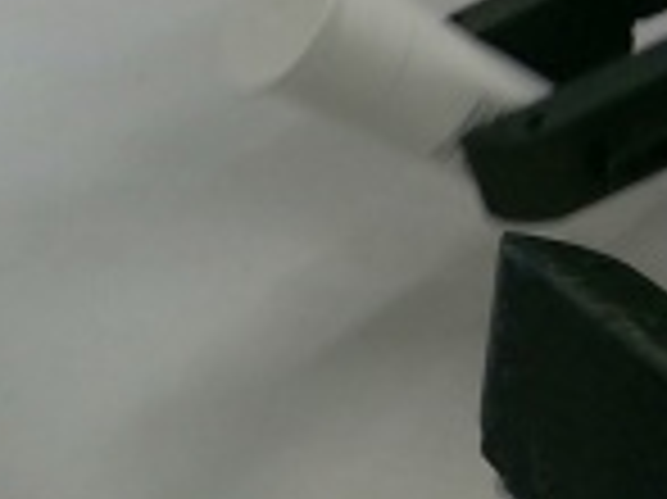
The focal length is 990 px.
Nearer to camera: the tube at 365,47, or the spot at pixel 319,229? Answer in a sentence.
The tube at 365,47 is the nearer one.
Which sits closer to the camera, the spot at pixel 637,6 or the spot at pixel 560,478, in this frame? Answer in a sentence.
The spot at pixel 560,478 is in front.
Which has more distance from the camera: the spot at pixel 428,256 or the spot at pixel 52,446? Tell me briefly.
The spot at pixel 428,256, I'd say.
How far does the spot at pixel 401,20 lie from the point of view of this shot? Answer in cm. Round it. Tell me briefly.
16 centimeters, roughly.
